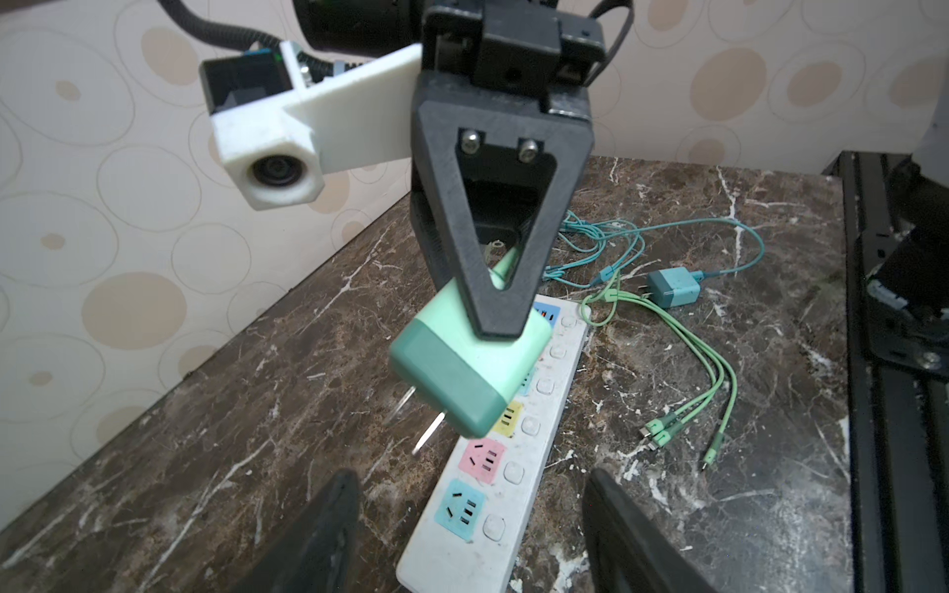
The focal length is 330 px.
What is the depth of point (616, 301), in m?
0.422
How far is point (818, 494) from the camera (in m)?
0.260
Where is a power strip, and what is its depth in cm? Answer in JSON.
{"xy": [462, 546], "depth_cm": 25.8}
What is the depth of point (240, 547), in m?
0.318
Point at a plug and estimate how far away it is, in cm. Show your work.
Position in the image: (673, 287)
Edge pixels: (673, 268), (679, 305)
Size in pixels = sqrt((679 - 673)^2 + (305 - 268)^2) = 37 px
Real size ≈ 4.3 cm
Depth = focal length * real size / size in pixels = 330 * 4.3 / 37 = 38.4 cm
